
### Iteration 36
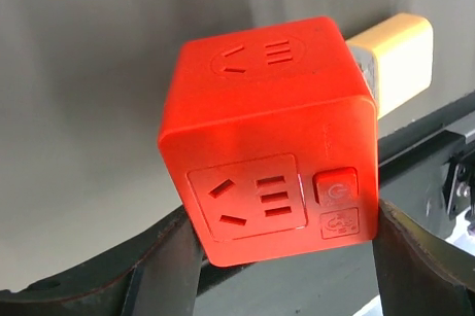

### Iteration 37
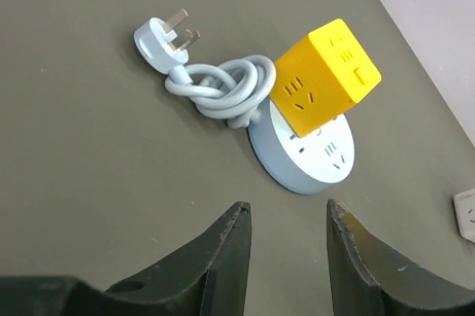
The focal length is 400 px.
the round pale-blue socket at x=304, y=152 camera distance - 12.6 inches
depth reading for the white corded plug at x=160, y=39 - 10.5 inches
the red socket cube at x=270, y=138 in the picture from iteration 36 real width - 2.3 inches
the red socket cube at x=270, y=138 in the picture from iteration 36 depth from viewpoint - 4.2 inches
